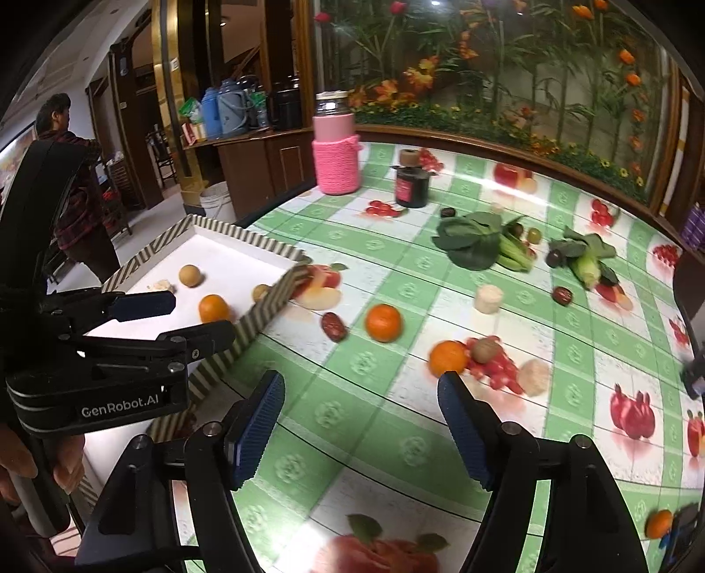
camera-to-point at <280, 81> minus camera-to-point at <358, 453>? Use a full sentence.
The depth offset of the point at <280, 81> relative to the point at <358, 453> is 36.0 inches.

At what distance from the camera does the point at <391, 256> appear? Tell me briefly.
The depth of the point at <391, 256> is 12.6 inches.

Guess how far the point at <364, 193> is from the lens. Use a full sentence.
The distance from the camera to the point at <364, 193> comes out to 18.0 inches.

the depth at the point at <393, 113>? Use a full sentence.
Judging by eye, the point at <393, 113> is 40.3 inches from the camera.

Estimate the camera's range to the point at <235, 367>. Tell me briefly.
The point at <235, 367> sits 8.6 inches from the camera.

